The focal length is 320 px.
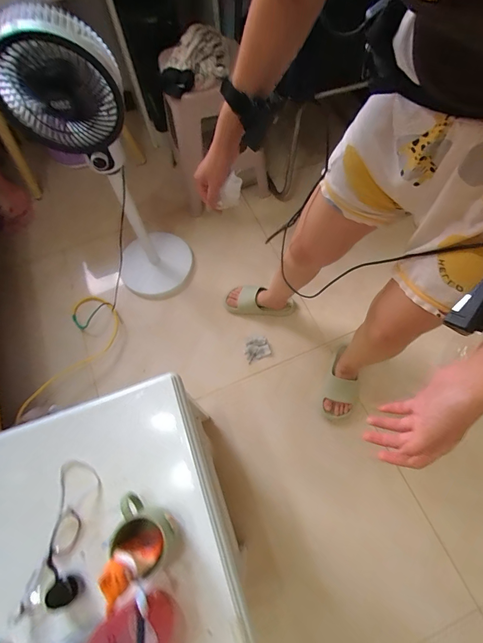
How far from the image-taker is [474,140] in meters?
0.340

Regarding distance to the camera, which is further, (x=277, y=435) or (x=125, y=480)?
(x=277, y=435)

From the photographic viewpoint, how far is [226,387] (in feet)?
3.419

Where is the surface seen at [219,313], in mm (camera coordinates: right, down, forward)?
(-80, -28, 1166)

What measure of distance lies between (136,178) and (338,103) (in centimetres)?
91.5

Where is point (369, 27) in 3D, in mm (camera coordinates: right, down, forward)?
(170, -393, 421)

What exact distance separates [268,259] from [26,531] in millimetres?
1013

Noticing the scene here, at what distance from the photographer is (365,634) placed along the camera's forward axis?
2.665 ft

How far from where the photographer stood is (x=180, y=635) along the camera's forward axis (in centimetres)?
41.9

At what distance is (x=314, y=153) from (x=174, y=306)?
2.995 ft

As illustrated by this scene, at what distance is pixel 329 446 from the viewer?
1027mm

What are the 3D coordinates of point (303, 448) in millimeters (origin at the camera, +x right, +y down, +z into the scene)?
(199, 410, 1015)

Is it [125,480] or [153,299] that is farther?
[153,299]

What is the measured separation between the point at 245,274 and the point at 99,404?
776 millimetres

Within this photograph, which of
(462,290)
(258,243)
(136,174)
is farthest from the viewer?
(136,174)

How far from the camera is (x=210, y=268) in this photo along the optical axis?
122.7 cm

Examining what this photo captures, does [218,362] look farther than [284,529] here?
Yes

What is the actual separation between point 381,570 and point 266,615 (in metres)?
0.337

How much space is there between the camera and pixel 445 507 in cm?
94.0

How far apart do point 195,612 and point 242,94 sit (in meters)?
0.740

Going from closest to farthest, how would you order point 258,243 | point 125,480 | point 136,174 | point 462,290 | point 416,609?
1. point 462,290
2. point 125,480
3. point 416,609
4. point 258,243
5. point 136,174

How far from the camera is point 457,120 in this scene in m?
0.346

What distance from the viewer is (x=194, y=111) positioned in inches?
38.34
